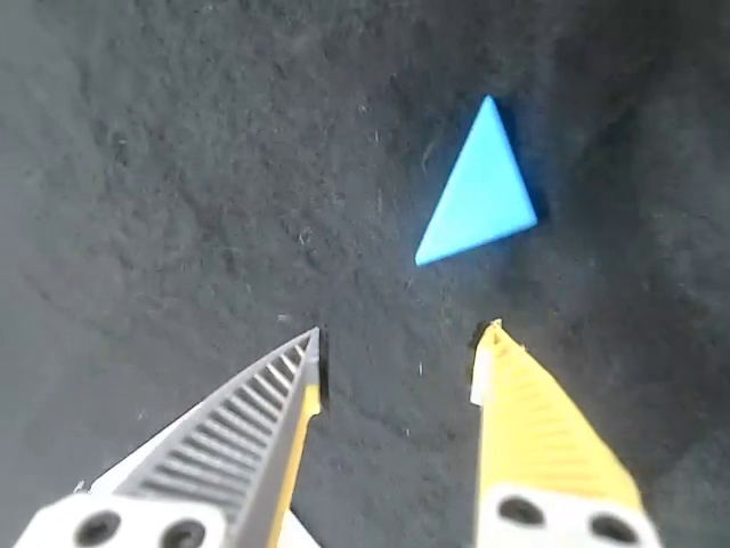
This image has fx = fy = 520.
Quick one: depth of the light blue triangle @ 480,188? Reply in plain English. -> The depth of the light blue triangle @ 480,188 is 14.7cm.
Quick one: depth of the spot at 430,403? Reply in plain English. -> The depth of the spot at 430,403 is 18.2cm.
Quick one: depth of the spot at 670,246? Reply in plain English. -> The depth of the spot at 670,246 is 13.7cm.
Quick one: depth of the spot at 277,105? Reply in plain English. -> The depth of the spot at 277,105 is 16.7cm.
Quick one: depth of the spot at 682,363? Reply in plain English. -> The depth of the spot at 682,363 is 14.6cm.
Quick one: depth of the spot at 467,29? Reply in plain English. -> The depth of the spot at 467,29 is 13.9cm.
